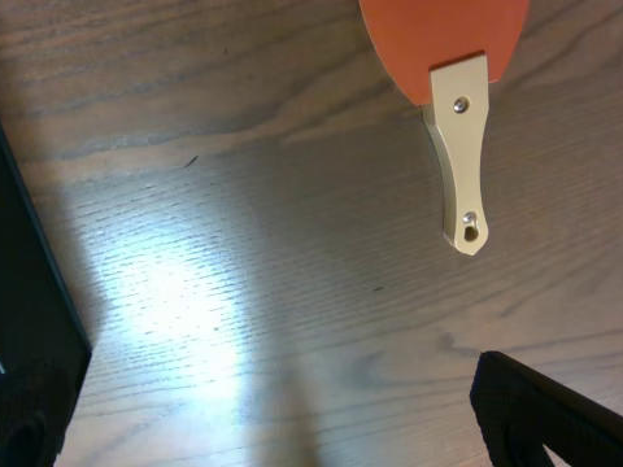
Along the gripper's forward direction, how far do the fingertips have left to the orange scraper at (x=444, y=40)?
18.2 cm

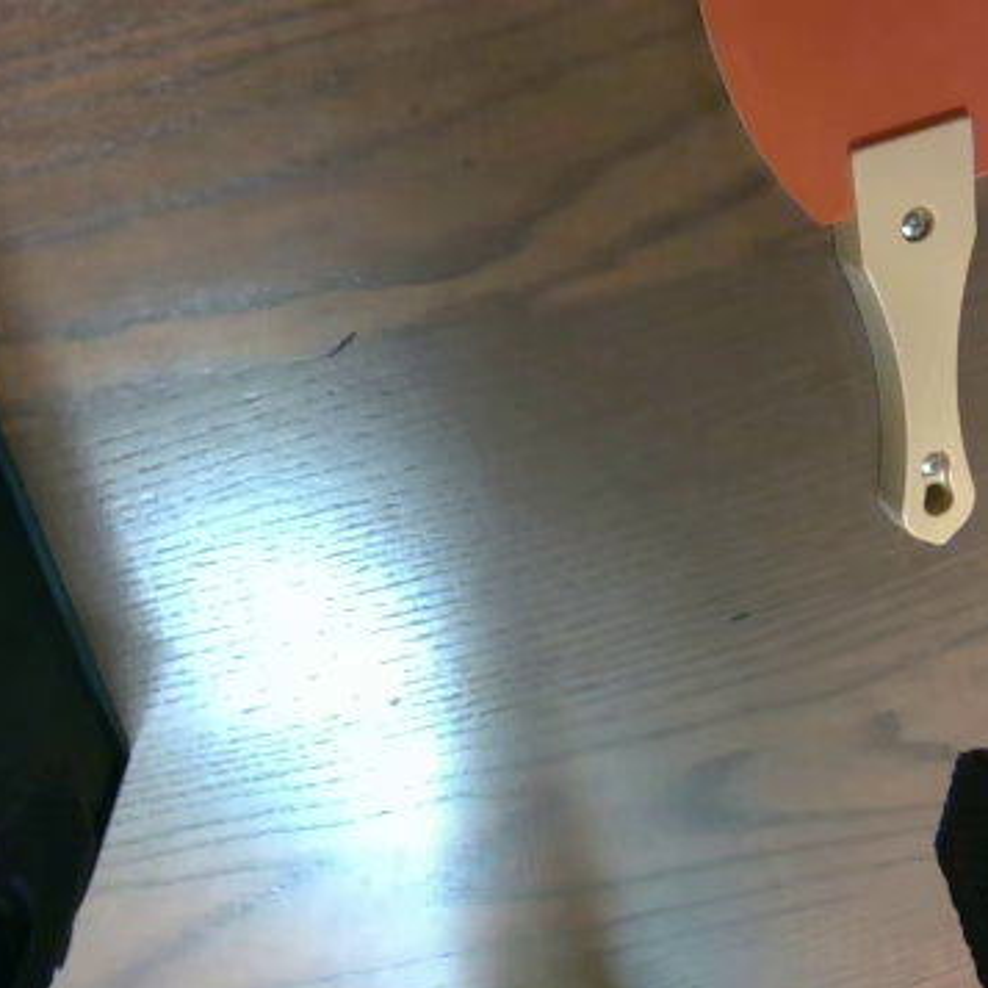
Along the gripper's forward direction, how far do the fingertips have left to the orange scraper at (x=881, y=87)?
18.2 cm

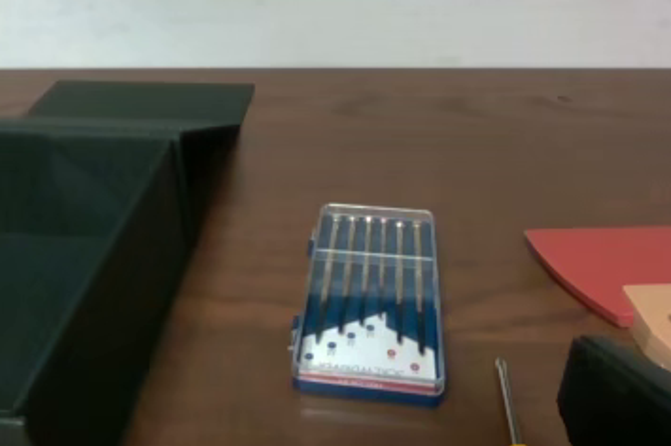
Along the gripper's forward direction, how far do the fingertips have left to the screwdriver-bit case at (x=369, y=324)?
17.9 cm

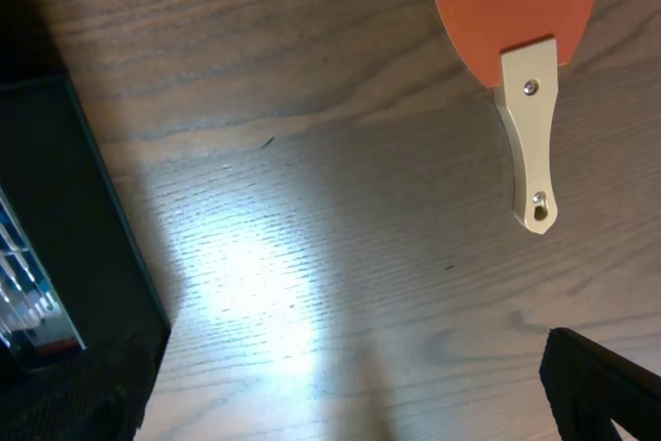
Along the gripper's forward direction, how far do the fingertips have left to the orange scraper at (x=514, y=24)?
18.2 cm

